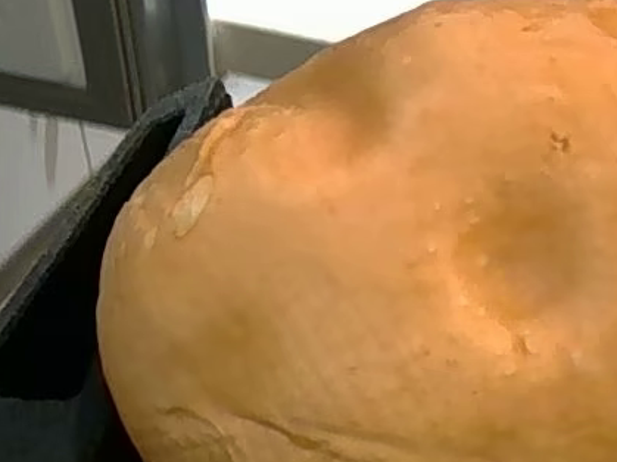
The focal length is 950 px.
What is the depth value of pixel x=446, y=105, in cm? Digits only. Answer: 7.4
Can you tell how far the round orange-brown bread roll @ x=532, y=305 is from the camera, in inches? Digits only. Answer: 2.7
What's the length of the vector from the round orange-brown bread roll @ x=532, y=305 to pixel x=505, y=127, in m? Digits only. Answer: 0.014
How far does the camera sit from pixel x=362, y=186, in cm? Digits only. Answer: 7.3
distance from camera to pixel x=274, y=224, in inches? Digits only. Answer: 2.9
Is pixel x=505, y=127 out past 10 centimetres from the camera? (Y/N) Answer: N
